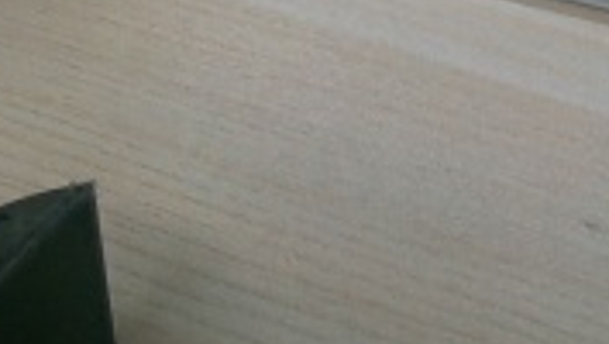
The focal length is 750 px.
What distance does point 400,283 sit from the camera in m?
0.099

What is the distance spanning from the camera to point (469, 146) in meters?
0.107

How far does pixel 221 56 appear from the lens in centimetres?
11.9

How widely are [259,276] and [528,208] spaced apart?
0.038m

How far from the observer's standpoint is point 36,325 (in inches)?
2.83

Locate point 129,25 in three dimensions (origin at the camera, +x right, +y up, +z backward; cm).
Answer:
(-2.7, 2.4, -12.4)

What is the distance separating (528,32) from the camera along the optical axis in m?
0.115

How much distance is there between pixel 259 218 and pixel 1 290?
0.044 m

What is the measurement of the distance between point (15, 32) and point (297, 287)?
0.064m

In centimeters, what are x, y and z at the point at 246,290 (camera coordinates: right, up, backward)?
(-0.7, -1.6, -10.2)

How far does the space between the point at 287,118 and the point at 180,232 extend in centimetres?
2.3

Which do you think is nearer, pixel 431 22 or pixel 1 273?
pixel 1 273

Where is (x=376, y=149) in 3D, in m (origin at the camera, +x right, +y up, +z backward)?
(0.011, 0.003, -0.109)

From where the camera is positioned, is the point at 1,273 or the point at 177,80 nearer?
the point at 1,273

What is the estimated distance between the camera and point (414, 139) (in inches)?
4.28

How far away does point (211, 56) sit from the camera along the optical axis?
0.119 metres

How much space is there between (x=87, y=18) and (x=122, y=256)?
4.2cm

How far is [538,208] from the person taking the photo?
102 millimetres

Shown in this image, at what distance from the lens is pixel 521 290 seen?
97 millimetres

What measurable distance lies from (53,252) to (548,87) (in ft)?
0.240
